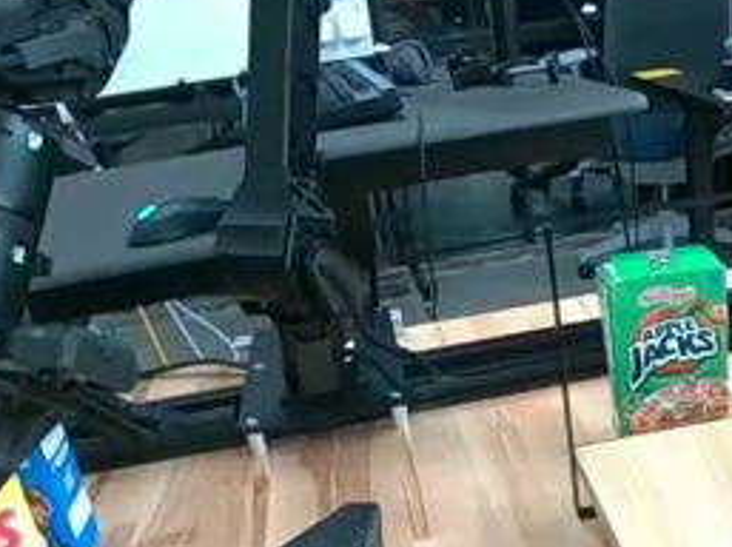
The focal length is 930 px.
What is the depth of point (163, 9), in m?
2.839
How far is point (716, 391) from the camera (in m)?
0.608
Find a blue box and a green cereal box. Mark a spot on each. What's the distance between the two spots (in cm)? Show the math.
Blue box: pixel (52, 482), depth ≈ 54.6 cm
Green cereal box: pixel (662, 283), depth ≈ 57.9 cm
Difference in the image plane ≈ 38.6 cm
Depth difference = 57.9 − 54.6 = 3.3 cm
Straight-line distance = √(difference in the image plane² + depth difference²) = √(38.6² + 3.3²) = 38.7 cm
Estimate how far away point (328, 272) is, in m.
0.661
